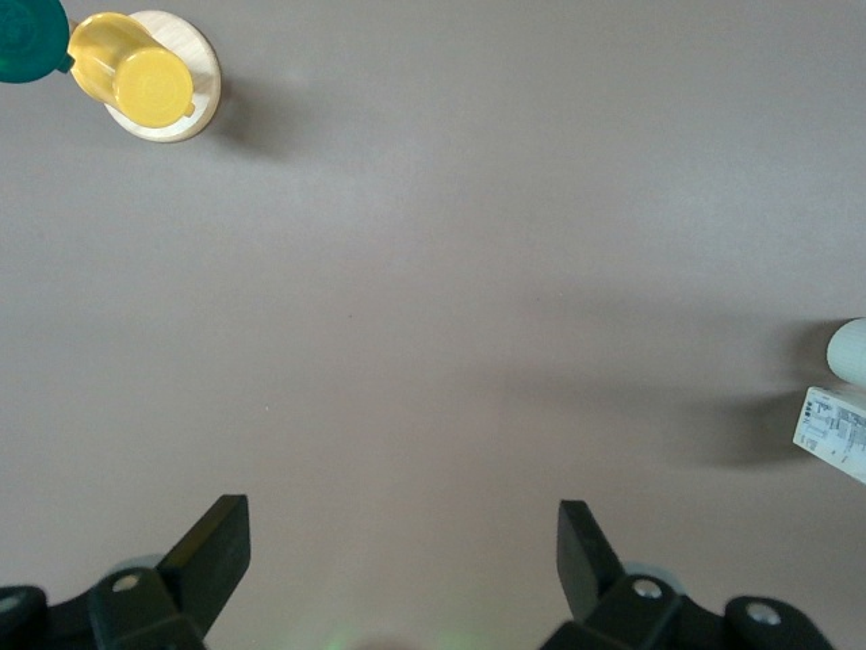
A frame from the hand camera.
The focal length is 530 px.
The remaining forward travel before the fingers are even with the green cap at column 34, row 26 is 187 mm.
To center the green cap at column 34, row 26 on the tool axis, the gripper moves 244 mm left and 239 mm up.
